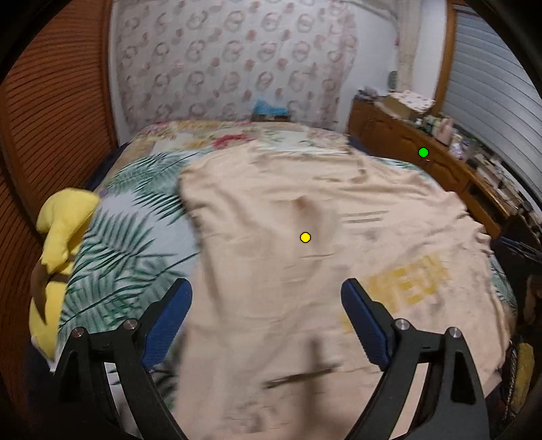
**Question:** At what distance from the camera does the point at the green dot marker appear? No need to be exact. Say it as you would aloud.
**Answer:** One hundred thirteen centimetres

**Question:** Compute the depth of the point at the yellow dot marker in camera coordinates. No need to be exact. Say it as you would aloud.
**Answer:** Twenty-one centimetres

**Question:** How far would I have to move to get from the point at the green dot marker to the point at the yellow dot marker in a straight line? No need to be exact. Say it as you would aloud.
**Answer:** One hundred fifty-five centimetres

